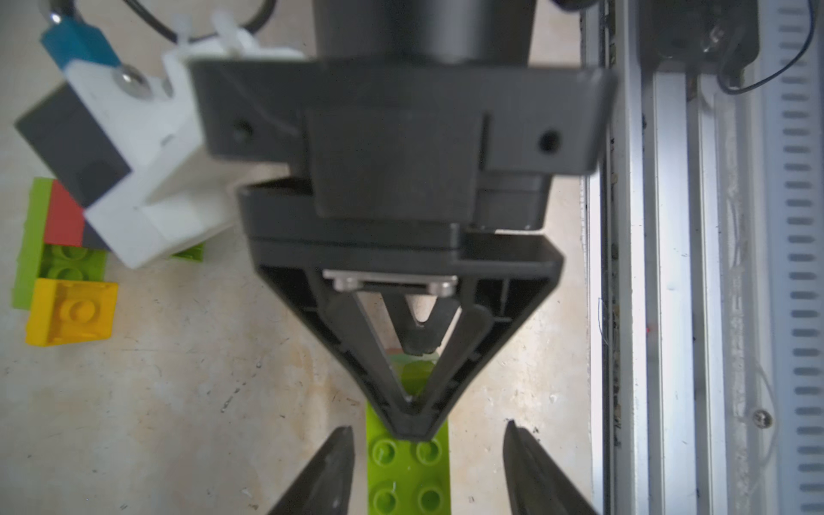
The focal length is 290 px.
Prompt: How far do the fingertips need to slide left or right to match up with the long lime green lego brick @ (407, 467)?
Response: Left: 0.006 metres

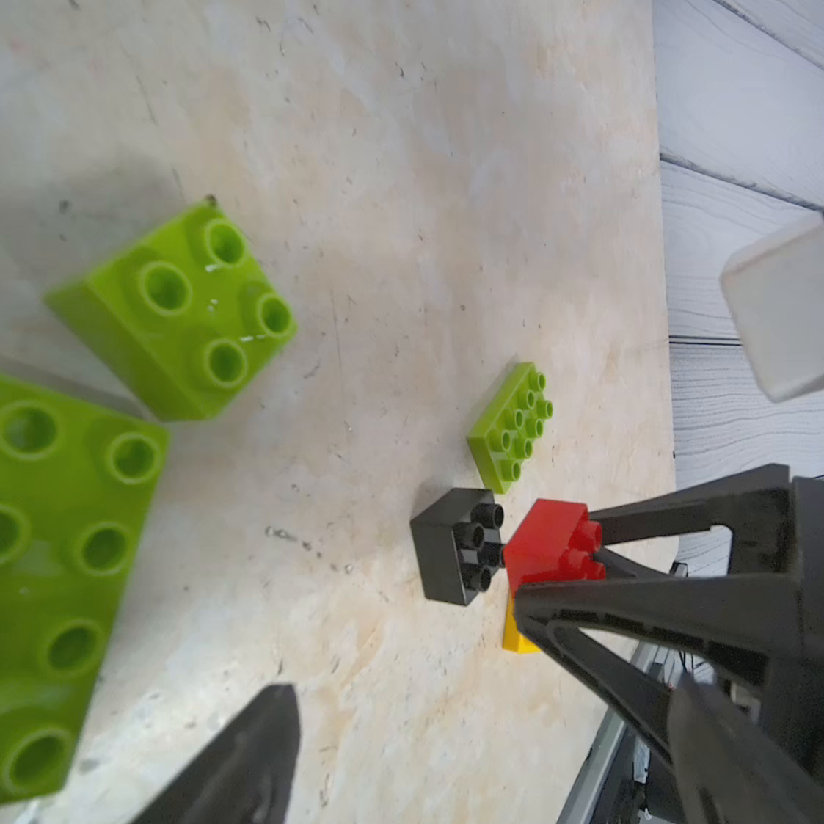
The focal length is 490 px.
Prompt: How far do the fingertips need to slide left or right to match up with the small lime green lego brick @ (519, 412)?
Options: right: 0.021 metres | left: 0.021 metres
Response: right: 0.021 metres

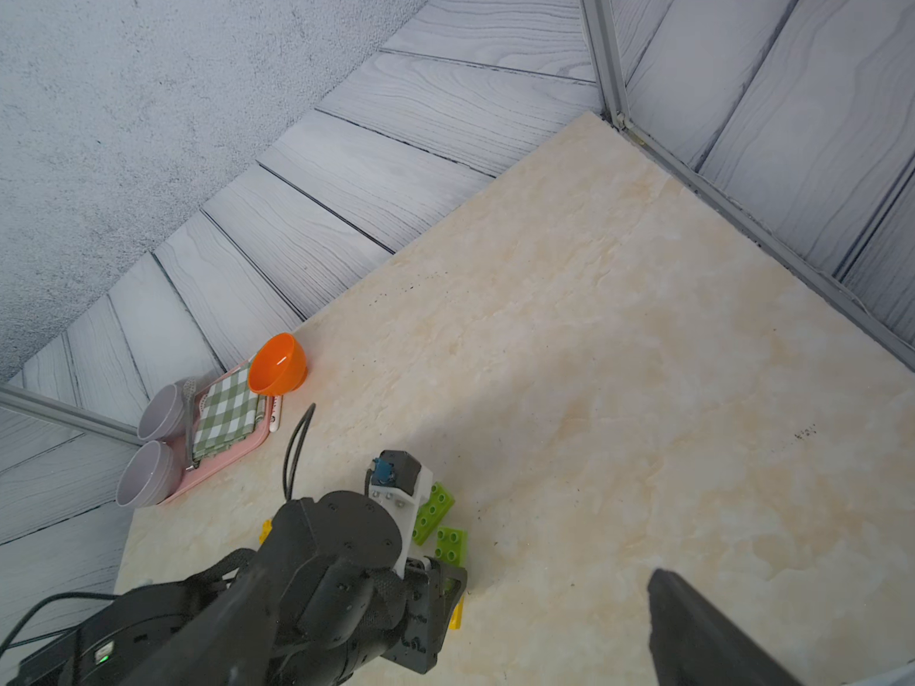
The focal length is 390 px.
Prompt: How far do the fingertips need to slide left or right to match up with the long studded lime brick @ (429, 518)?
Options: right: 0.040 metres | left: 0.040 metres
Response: left: 0.040 metres

